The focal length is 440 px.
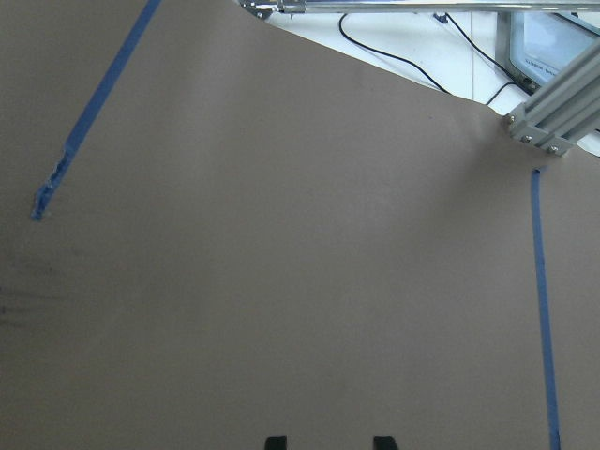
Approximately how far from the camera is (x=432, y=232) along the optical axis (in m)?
0.374

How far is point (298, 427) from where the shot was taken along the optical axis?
0.905 ft

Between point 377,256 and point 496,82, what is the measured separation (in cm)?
46.8

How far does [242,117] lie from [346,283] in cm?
16.1

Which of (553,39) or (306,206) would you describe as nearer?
(306,206)

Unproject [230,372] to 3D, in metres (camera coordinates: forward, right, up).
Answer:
(0.277, -0.045, -0.092)

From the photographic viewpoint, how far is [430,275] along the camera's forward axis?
0.355m

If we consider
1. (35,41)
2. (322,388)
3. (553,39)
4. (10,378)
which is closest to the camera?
(10,378)

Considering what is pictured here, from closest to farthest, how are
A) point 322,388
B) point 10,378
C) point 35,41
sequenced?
1. point 10,378
2. point 322,388
3. point 35,41

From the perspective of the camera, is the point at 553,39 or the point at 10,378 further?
the point at 553,39

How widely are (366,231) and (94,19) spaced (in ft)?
0.928

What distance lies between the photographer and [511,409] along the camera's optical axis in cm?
32.6

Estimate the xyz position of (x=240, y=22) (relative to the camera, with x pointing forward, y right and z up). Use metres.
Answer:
(0.408, -0.056, 0.192)

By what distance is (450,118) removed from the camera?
442 mm

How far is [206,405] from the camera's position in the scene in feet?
0.868

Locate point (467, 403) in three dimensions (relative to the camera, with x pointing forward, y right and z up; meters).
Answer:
(0.318, 0.122, -0.128)

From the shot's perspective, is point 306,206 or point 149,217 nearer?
point 149,217

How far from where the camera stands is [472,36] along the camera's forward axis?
70.1 centimetres

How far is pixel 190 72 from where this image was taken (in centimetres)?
36.5

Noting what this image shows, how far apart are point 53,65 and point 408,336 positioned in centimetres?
33.6

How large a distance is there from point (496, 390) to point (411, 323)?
0.082 m

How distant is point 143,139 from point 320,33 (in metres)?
0.363

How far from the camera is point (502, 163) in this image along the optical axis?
43.8 cm
